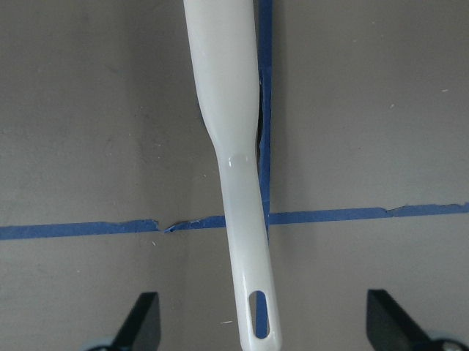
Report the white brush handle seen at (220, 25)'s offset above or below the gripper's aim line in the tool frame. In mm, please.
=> Up: 139 mm.
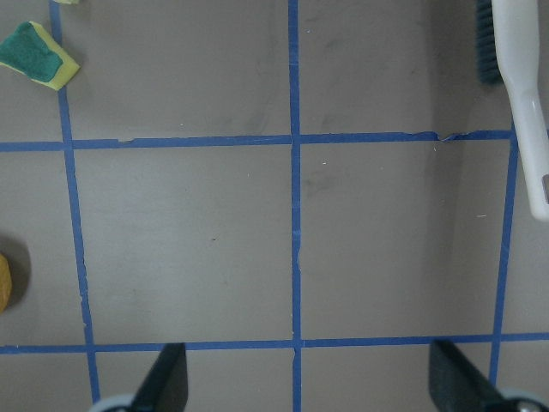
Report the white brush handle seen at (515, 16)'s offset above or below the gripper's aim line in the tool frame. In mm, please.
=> Up: 211 mm.
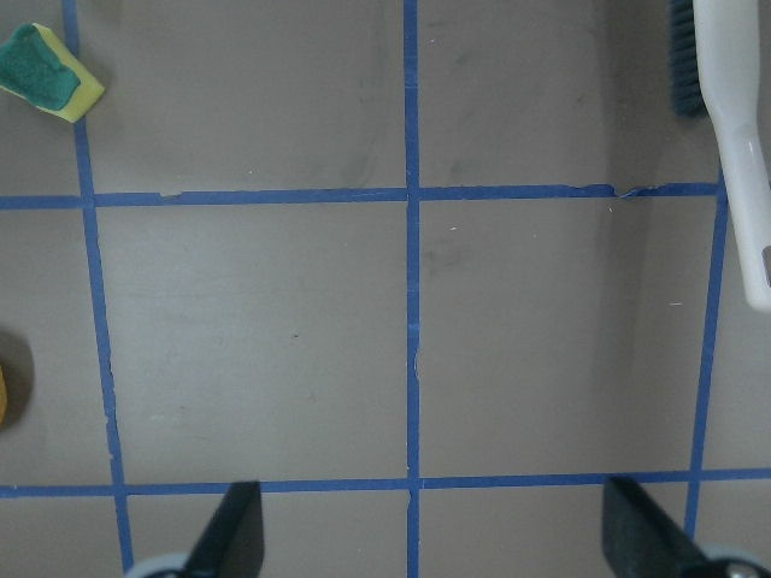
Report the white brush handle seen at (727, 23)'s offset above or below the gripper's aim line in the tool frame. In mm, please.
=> Up: 209 mm.
